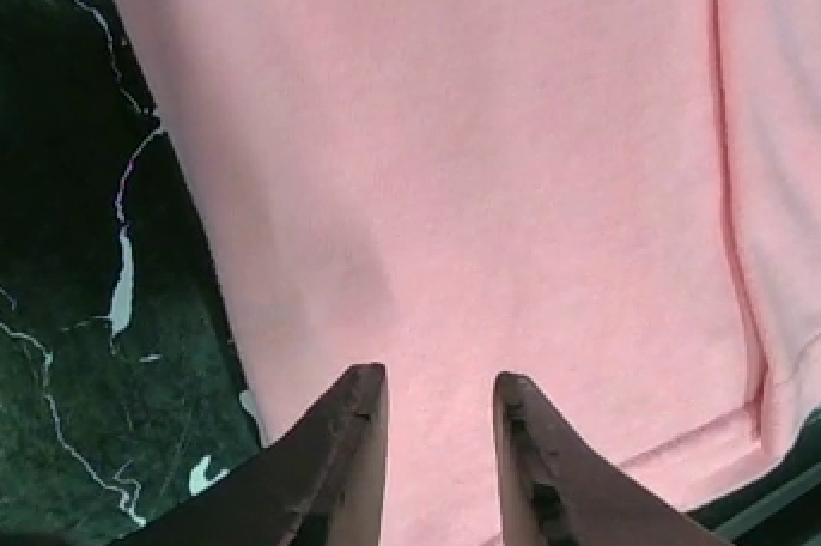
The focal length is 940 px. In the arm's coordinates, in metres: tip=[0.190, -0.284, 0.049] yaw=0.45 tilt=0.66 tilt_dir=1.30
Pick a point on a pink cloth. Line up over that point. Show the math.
Pink cloth: at (582, 32)
Spot straight below the gripper: (355, 310)
Gap right in the picture ≈ 0.046 m
Gap up in the picture ≈ 0.050 m
Picture right, in the arm's axes = (cos(yaw), sin(yaw)) = (cos(0.45), sin(0.45)) = (0.900, 0.435)
Picture up, in the arm's axes = (-sin(yaw), cos(yaw)) = (-0.435, 0.900)
Move = gap right · picture right + gap up · picture up = 0.046 · (0.900, 0.435) + 0.050 · (-0.435, 0.900) = (0.020, 0.065) m
Goal = tip + move = (0.190, -0.284) + (0.020, 0.065) = (0.210, -0.219) m
Length of the move = √(0.020² + 0.065²) = 0.068 m
Lined up to begin with (within 0.02 m)? 0.068 ≥ 0.02, so no
